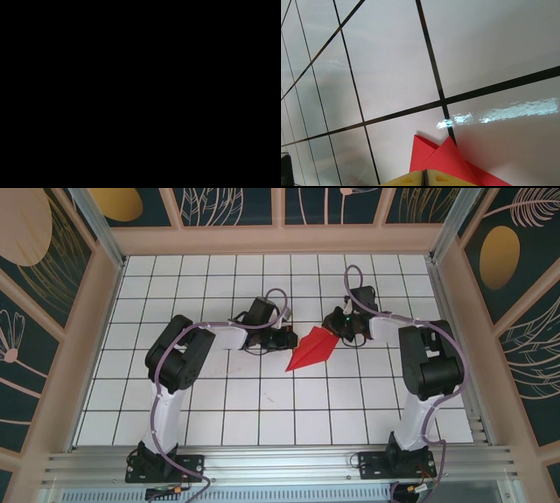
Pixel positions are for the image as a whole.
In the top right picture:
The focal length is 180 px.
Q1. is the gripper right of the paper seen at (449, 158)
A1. No

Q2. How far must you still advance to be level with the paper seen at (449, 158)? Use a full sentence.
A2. Ignoring sideways offset, the paper seen at (449, 158) is ahead of the fingertips along the tool axis by 0.022 m.

